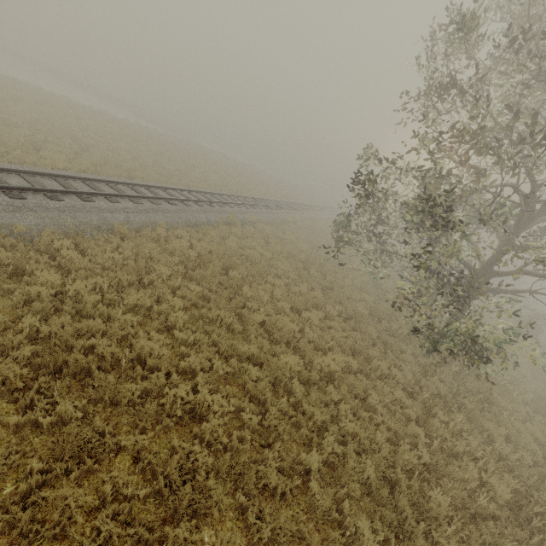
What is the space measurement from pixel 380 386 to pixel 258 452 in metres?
4.95

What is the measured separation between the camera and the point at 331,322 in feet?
36.6

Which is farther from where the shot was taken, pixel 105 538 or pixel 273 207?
pixel 273 207

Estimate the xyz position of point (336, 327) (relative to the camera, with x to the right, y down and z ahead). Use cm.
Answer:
(259, 221, 1112)

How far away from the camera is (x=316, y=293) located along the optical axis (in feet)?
40.5

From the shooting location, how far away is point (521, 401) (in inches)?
494

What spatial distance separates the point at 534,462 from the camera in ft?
29.6

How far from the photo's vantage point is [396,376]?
30.7 feet

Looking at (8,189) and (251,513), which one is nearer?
(251,513)

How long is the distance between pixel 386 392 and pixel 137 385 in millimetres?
7174

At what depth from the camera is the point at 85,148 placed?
16.9 metres

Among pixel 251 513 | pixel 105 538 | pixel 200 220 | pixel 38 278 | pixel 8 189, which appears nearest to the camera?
pixel 105 538

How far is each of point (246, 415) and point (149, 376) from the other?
227cm

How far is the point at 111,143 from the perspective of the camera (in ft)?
67.1

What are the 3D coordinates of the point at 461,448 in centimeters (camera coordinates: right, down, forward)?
(509, 472, 736)

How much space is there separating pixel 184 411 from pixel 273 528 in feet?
7.97

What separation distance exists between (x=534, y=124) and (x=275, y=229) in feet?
51.0

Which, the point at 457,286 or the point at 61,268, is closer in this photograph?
the point at 61,268

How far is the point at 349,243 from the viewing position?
13336 mm

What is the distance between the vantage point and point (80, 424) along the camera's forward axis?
4340mm

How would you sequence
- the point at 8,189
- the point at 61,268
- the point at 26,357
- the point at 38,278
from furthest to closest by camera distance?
the point at 8,189
the point at 61,268
the point at 38,278
the point at 26,357

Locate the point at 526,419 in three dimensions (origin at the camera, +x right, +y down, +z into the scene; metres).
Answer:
(10.76, 6.21, 11.58)
